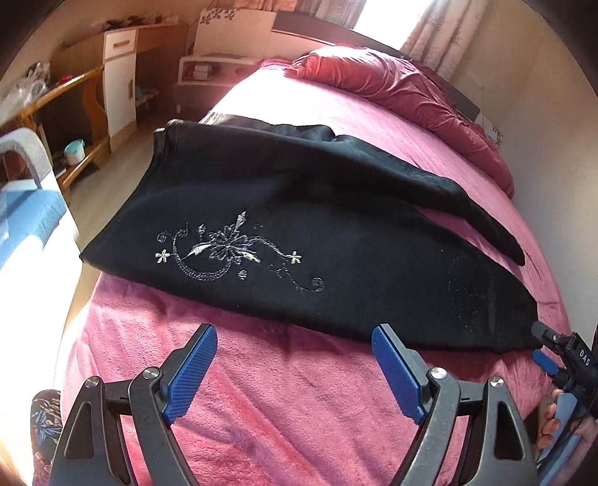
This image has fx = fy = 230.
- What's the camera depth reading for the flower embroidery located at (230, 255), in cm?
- 20.1 cm
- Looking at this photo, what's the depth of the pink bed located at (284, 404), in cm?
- 14.9 cm
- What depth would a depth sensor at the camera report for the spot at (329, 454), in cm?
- 12.9 cm
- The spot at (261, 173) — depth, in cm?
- 26.5 cm
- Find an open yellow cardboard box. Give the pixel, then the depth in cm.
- not in this picture
